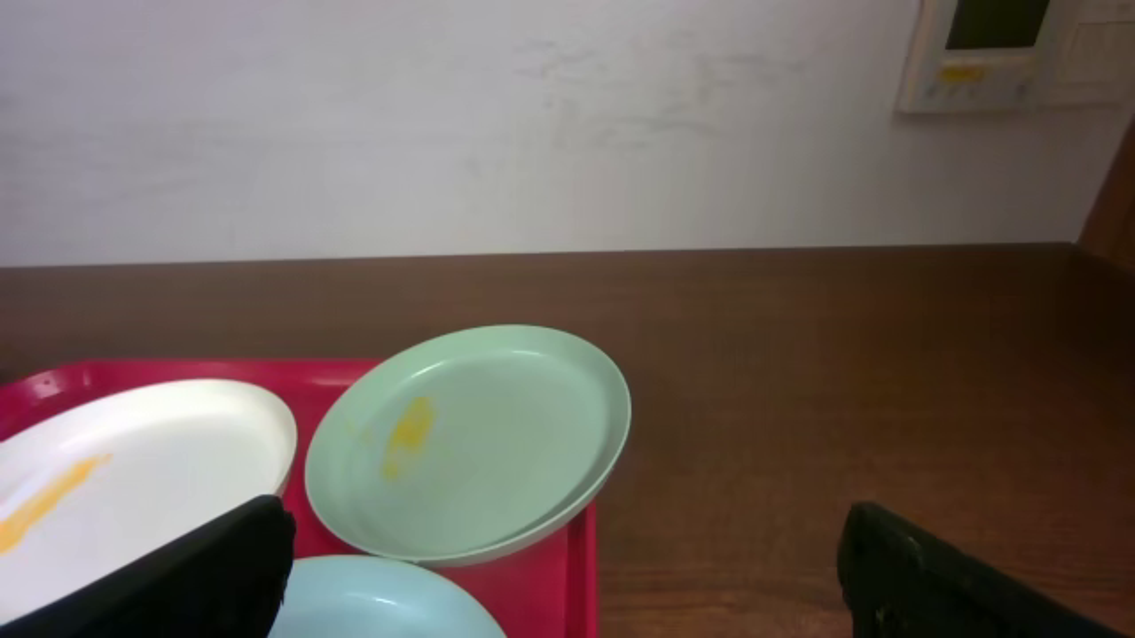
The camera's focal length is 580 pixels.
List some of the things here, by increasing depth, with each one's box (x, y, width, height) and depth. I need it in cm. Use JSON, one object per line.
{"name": "white plate", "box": [270, 556, 235, 82], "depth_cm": 25.9}
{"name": "red tray", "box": [0, 360, 598, 278], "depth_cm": 27.1}
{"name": "white plate", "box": [0, 379, 296, 245], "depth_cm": 32.8}
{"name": "light green plate", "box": [305, 326, 325, 239], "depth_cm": 34.6}
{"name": "white wall thermostat", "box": [897, 0, 238, 113], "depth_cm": 53.3}

